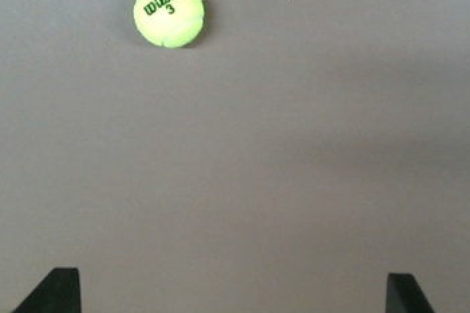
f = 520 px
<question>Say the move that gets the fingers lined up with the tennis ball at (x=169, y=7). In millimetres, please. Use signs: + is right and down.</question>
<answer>[-83, -127]</answer>
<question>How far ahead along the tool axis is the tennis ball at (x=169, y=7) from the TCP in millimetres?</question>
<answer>341</answer>
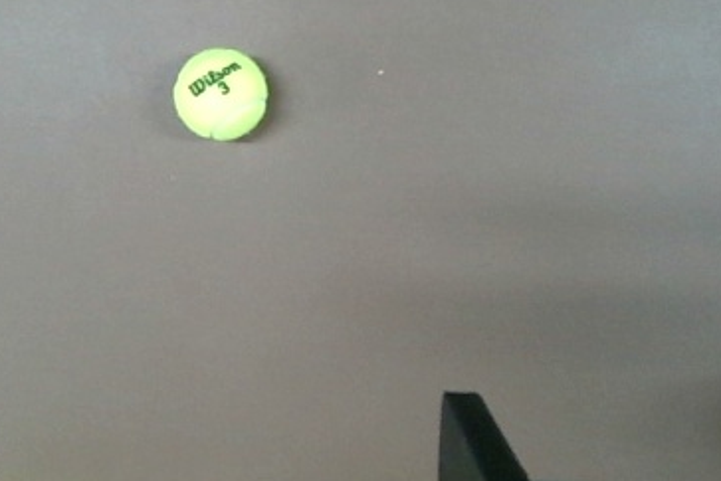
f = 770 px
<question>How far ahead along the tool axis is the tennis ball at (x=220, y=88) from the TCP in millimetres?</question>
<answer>392</answer>
